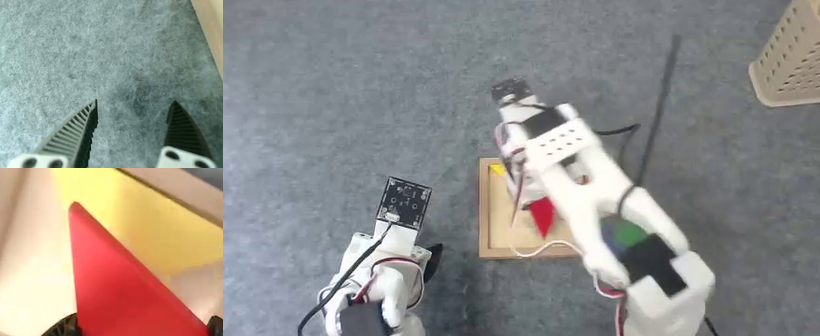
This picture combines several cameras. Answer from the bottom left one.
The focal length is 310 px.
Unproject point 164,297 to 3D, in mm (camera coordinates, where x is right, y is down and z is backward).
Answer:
(18, 15, -100)

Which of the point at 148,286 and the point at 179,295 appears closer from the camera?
the point at 148,286

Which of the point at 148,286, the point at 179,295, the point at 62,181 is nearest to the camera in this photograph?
the point at 148,286

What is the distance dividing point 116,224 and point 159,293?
0.124ft

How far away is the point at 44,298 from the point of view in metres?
0.148

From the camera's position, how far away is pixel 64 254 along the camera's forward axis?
138mm

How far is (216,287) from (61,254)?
72mm

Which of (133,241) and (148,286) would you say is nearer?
(148,286)

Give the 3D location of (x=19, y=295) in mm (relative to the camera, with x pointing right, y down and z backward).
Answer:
(-44, 21, -148)

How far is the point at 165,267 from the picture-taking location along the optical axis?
0.130 m

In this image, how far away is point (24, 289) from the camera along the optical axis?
0.482 feet

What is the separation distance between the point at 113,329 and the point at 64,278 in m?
0.044

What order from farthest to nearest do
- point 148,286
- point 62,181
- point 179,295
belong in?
point 179,295 → point 62,181 → point 148,286

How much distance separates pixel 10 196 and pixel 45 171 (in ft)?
0.056

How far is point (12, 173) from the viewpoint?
12.2cm

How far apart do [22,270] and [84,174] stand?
0.054 metres

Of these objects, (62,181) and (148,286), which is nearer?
(148,286)

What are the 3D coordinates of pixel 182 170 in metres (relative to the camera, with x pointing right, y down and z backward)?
(0.027, -0.030, -0.117)

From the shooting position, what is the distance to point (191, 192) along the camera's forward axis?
4.70 inches

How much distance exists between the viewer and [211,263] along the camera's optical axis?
5.36 inches

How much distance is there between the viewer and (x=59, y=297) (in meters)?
0.147

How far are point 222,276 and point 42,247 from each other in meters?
0.082

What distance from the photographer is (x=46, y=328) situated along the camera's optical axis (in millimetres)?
154
